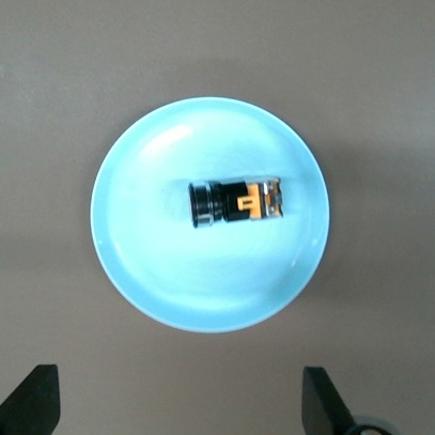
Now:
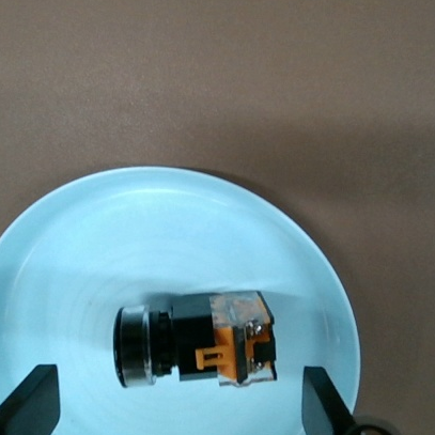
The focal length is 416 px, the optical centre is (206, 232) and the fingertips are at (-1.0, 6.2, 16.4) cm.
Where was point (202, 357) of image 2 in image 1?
[241, 203]
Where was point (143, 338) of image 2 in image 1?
[207, 197]
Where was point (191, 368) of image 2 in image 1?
[235, 209]
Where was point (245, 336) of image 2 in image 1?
[264, 189]
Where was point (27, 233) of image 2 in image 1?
[127, 144]
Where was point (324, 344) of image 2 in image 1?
[307, 203]
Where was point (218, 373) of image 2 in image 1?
[250, 213]
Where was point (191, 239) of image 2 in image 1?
[226, 145]
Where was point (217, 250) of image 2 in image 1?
[242, 151]
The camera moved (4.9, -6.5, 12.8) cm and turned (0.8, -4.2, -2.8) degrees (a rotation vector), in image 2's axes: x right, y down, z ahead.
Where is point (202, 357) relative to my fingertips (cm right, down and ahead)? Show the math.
Same point in image 1: (241, 203)
Lens distortion: small
Corrected for the turn = (241, 203) rotated by (-0.8, 4.2, 2.8) degrees = (273, 211)
Shift in y = 211 - 357 = -146 px
Pixels from centre = 211 - 232 = -21 px
Depth = (focal length * move down - pixels from centre * move ahead) / shift = (416 * (-6.5) - (-21) * 12.8) / (-146) = (-2704 - (-268.8)) / (-146) = -2435.2 / (-146) = 16.7 cm
Right of the camera = (x - centre x) * depth / focal length = (202 - 206) * 16.7 / 416 = -0.2 cm
Down from the camera = (y - centre y) * depth / focal length = (357 - 232) * 16.7 / 416 = 5.0 cm
From the fingertips = (right, down, depth) - fingertips = (-0.2, 5.0, 16.7) - (-1.0, 6.2, 16.4) = (0.8, -1.2, 0.3) cm
Between the fingers? maybe
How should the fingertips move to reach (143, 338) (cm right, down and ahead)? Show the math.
Same point in image 1: (207, 197)
Lens distortion: small
Corrected for the turn = (207, 197) rotated by (-0.8, 4.2, 2.8) degrees = (239, 204)
Shift in y = 204 - 338 = -134 px
Pixels from centre = 204 - 232 = -28 px
Depth = (focal length * move down - pixels from centre * move ahead) / shift = (416 * (-6.5) - (-28) * 12.8) / (-134) = (-2704 - (-358.4)) / (-134) = -2345.6 / (-134) = 17.5 cm
Right of the camera = (x - centre x) * depth / focal length = (143 - 206) * 17.5 / 416 = -2.7 cm
Down from the camera = (y - centre y) * depth / focal length = (338 - 232) * 17.5 / 416 = 4.5 cm
From the fingertips = (right, down, depth) - fingertips = (-2.7, 4.5, 17.5) - (-1.0, 6.2, 16.4) = (-1.7, -1.7, 1.1) cm
Between the fingers? maybe
